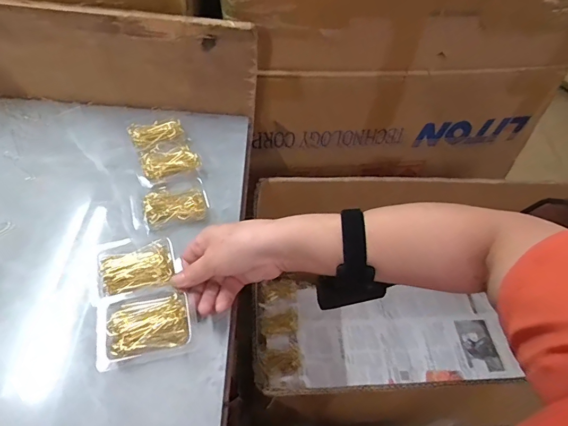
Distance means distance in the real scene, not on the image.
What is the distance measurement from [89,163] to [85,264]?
0.520ft

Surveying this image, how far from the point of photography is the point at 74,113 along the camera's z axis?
0.600m

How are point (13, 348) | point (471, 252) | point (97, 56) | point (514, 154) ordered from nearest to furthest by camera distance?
point (471, 252) < point (13, 348) < point (97, 56) < point (514, 154)

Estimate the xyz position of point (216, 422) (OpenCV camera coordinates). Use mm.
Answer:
(-60, 186, 360)

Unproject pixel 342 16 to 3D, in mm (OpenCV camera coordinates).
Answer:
(84, -284, 587)

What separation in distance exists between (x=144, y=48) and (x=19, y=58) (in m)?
0.179

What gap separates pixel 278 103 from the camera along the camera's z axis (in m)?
0.675

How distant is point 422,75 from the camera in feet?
2.164

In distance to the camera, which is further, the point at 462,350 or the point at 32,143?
the point at 462,350

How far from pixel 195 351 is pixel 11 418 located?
161 millimetres

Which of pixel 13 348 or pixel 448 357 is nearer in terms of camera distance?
pixel 13 348

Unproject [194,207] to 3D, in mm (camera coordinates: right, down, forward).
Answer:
(-107, -7, 485)

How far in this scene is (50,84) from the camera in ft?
1.963

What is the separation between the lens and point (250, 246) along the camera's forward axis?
1.237 ft

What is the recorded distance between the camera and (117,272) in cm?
42.5

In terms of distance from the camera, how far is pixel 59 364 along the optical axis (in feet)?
1.249

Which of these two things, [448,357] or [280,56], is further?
[448,357]

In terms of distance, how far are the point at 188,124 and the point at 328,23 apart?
0.252 meters

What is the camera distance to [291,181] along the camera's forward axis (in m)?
0.644

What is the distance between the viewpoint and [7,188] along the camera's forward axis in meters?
0.507

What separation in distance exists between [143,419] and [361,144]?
578mm

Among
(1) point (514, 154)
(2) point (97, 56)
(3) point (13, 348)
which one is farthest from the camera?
(1) point (514, 154)

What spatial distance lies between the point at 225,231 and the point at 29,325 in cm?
21.7
